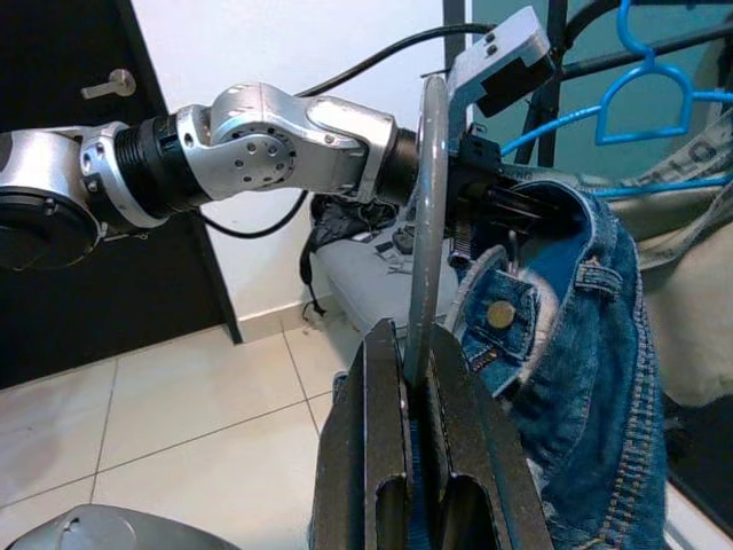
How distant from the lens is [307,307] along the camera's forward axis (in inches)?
55.30

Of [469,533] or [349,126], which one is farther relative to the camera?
[349,126]

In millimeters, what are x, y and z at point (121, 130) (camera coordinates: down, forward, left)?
(-82, 274, 142)

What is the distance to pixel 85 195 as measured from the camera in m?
0.264

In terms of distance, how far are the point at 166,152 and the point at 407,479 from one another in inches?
9.74

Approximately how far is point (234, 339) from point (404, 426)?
140.7 cm

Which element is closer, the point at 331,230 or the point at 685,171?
the point at 685,171

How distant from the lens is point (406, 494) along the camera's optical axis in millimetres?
65

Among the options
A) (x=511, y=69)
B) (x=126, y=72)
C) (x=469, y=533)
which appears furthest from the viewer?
(x=126, y=72)

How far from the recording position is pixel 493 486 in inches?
2.51

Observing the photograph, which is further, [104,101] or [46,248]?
[104,101]

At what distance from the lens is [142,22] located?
3.218 feet

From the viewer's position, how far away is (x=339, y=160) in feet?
0.895

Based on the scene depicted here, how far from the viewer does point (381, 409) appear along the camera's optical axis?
73mm

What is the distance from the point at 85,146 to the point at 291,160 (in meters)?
0.116

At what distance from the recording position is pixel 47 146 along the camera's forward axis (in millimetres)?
257

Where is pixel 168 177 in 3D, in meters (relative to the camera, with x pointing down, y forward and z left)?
(-0.053, 0.266, 0.111)

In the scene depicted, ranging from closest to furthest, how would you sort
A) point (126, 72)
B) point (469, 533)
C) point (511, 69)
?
point (469, 533), point (511, 69), point (126, 72)

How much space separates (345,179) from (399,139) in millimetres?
40

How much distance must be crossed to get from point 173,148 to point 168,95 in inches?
35.93

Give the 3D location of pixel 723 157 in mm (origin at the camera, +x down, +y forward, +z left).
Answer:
(-73, 303, -234)

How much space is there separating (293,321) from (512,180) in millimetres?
1193

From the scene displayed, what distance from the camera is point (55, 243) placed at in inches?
10.41
